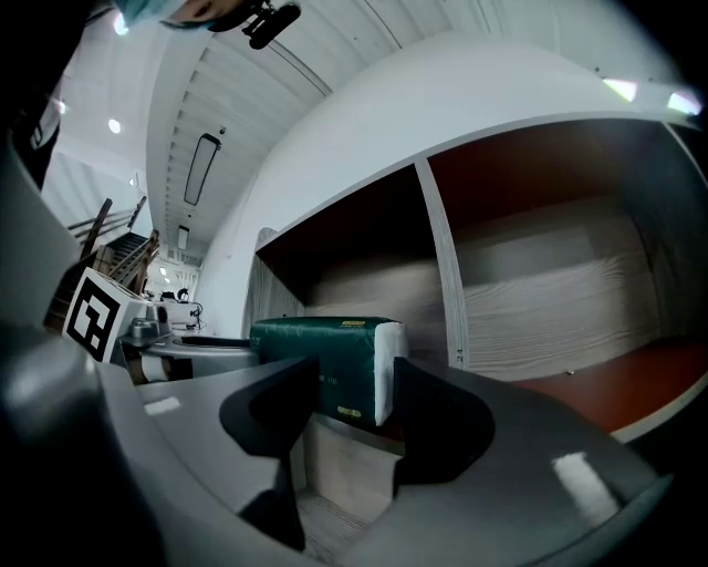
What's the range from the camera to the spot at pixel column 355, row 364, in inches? Estimated at 4 in.
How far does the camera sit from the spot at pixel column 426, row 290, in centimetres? I'd estimate 22 cm.
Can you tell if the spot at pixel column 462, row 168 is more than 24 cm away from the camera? no
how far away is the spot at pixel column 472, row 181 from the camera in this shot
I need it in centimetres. Close to 13 cm.
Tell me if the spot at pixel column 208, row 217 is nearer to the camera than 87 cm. no
